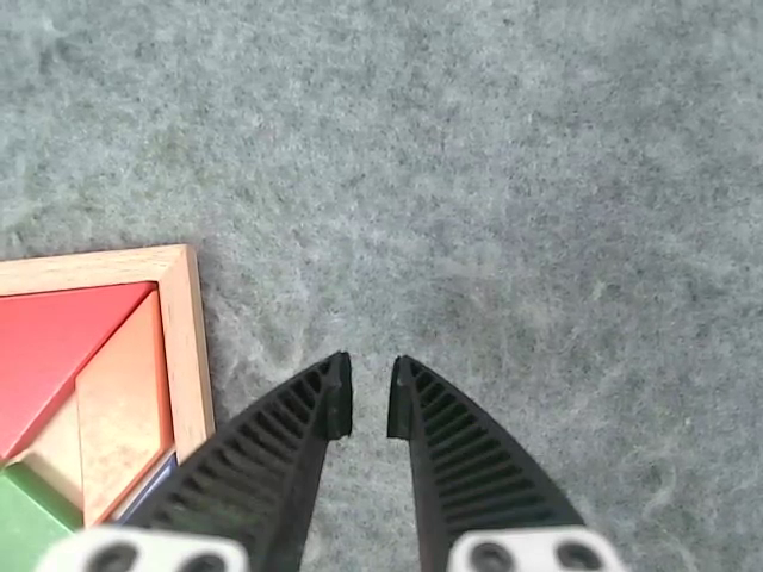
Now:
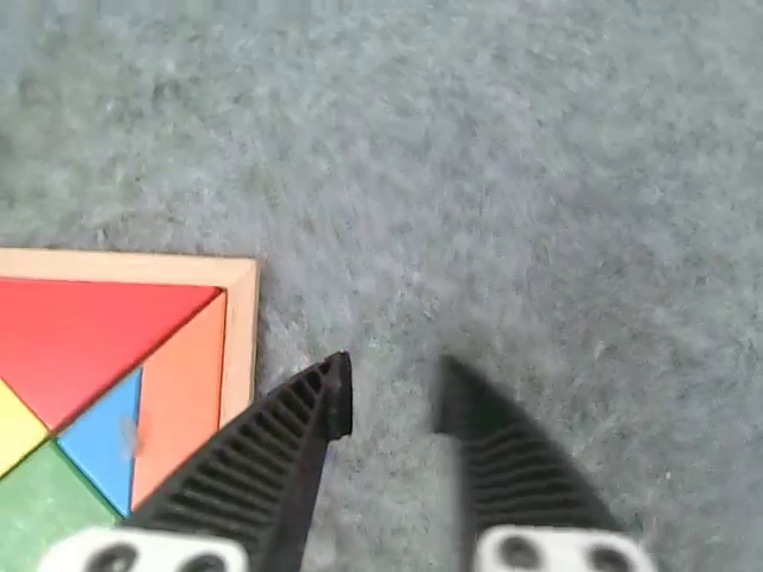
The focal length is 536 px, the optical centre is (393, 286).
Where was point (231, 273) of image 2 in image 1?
[160, 264]
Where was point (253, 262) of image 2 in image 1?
[182, 248]
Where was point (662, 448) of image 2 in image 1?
[678, 393]
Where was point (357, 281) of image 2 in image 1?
[308, 249]
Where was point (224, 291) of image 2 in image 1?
[155, 285]
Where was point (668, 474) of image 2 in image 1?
[688, 421]
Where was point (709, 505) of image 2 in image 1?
[737, 450]
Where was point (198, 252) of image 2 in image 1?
[124, 242]
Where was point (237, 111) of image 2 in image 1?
[141, 67]
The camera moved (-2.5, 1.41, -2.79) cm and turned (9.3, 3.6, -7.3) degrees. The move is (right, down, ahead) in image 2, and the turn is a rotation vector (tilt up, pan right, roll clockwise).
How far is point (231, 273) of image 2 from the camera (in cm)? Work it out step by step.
Same point in image 1: (160, 264)
Lens distortion: small
Corrected for the turn = (160, 264) rotated by (-9.3, -3.6, 7.3) degrees = (118, 319)
Shift in x = 118 − 231 = -113 px
Pixels from centre = 118 − 393 = -275 px
Depth = (focal length × move right − pixels from centre × move ahead) ÷ shift = (536 × (-2.5) − (-275) × (-2.79)) ÷ (-113) = (-1340 − 767.25) ÷ (-113) = -2107.25 ÷ (-113) = 18.6 cm
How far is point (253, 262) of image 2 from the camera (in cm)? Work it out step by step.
Same point in image 1: (182, 248)
Lens distortion: small
Corrected for the turn = (182, 248) rotated by (-9.3, -3.6, 7.3) degrees = (144, 306)
Shift in x = 144 − 253 = -109 px
Pixels from centre = 144 − 393 = -249 px
Depth = (focal length × move right − pixels from centre × move ahead) ÷ shift = (536 × (-2.5) − (-249) × (-2.79)) ÷ (-109) = (-1340 − 694.71) ÷ (-109) = -2034.71 ÷ (-109) = 18.7 cm
